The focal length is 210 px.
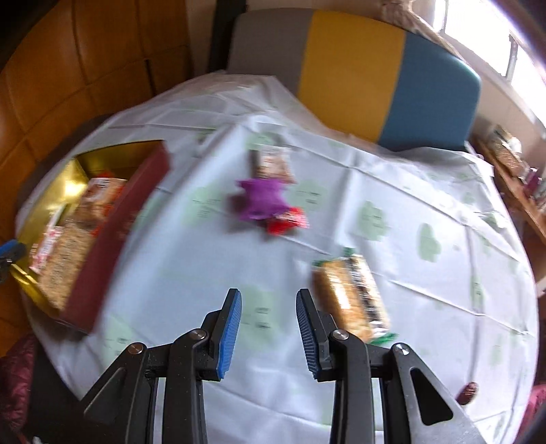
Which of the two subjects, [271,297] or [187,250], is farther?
[187,250]

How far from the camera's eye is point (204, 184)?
25.5cm

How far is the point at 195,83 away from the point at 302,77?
0.42m

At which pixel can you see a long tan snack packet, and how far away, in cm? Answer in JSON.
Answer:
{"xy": [351, 293], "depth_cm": 17.7}

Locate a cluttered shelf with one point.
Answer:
(511, 160)

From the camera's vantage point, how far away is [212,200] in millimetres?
248

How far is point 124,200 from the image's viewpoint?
19.5 cm

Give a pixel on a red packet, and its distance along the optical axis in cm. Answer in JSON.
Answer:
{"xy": [288, 220], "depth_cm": 22.1}

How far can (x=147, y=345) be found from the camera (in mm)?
153

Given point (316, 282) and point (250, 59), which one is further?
point (250, 59)

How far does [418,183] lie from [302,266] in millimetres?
278

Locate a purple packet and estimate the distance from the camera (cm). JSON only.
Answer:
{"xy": [261, 200], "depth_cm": 21.8}

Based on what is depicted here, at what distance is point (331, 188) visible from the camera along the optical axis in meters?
0.27

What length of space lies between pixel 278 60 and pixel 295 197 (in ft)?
2.52

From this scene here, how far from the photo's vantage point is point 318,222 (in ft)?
0.78

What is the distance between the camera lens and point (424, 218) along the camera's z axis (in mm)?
251

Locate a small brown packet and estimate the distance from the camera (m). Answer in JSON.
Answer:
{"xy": [274, 166], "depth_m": 0.267}

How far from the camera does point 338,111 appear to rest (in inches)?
26.82

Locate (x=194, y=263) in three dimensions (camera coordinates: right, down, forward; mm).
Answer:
(-75, 25, 203)

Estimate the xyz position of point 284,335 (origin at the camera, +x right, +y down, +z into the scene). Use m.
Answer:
(0.014, 0.085, 0.170)

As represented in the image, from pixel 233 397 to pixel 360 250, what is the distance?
0.20 meters

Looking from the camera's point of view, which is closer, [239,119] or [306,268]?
[306,268]
